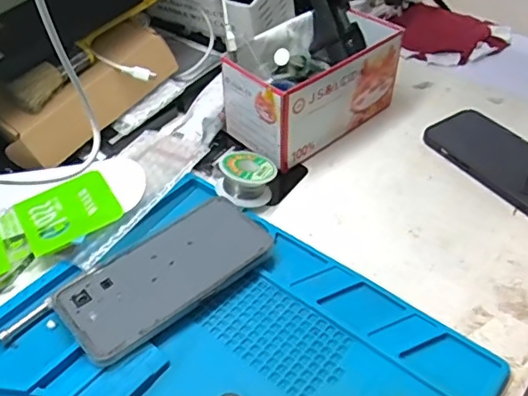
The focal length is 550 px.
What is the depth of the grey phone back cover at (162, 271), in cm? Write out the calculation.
Endpoints: (72, 336), (250, 217)
Real size ≈ 17.2 cm
Size in pixels = √((250 - 72)² + (336 - 217)²) = 214 px
Depth = focal length · real size / size in pixels = 550 · 17.2 / 214 = 44.2 cm
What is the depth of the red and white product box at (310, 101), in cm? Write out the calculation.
Endpoints: (228, 134), (402, 28)
Real size ≈ 21.6 cm
Size in pixels = √((402 - 228)² + (134 - 28)²) = 204 px
Depth = focal length · real size / size in pixels = 550 · 21.6 / 204 = 58.2 cm
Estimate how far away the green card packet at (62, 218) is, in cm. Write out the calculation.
Endpoints: (24, 233), (114, 193)
Real size ≈ 8.8 cm
Size in pixels = √((114 - 24)² + (233 - 193)²) = 98 px
Depth = focal length · real size / size in pixels = 550 · 8.8 / 98 = 49.4 cm
